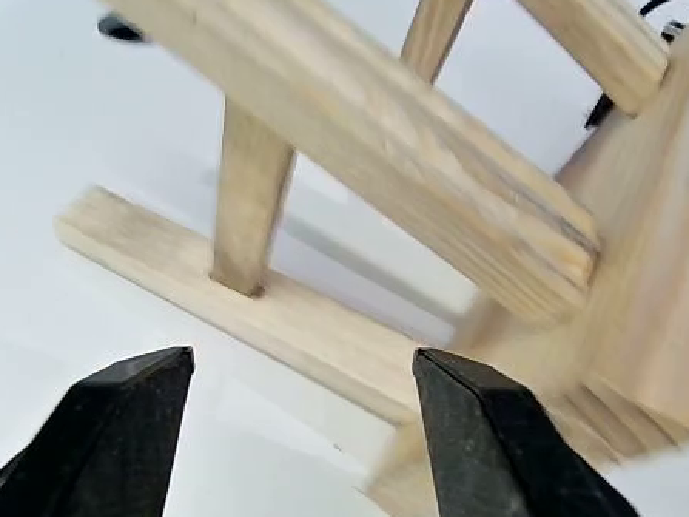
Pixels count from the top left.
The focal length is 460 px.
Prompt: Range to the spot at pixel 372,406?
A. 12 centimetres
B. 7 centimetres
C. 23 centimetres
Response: C

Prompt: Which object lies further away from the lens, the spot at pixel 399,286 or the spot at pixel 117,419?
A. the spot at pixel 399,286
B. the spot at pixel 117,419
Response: A

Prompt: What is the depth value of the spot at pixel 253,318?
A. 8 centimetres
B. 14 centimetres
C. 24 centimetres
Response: C

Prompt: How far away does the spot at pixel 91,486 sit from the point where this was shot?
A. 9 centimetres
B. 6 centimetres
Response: B

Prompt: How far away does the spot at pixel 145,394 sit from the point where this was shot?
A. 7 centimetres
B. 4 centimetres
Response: A

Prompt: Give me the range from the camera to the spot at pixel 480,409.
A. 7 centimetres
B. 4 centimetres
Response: A

